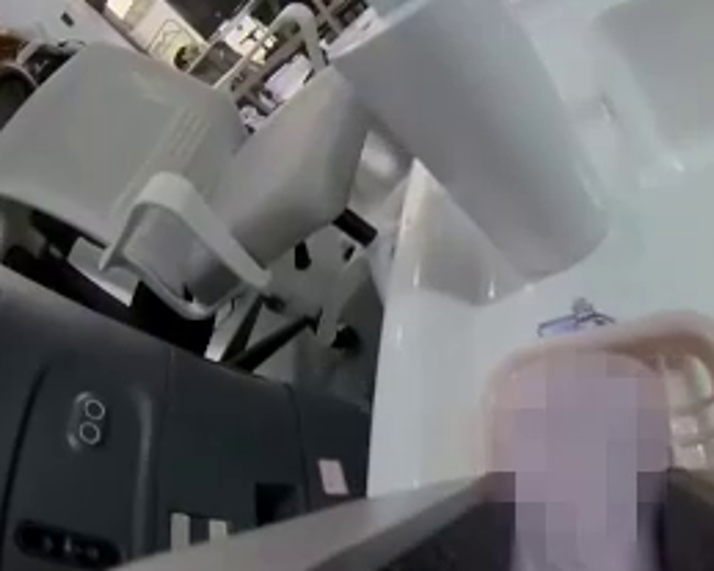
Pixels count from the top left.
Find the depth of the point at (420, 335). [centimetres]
The depth is 16.4 cm.
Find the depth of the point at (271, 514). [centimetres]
The depth is 50.1 cm.
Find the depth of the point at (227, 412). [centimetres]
The depth is 52.3 cm.
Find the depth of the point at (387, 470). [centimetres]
The depth is 14.3 cm.
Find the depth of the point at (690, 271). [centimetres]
The depth is 22.9 cm.
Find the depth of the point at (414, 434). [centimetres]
The depth is 14.3 cm.
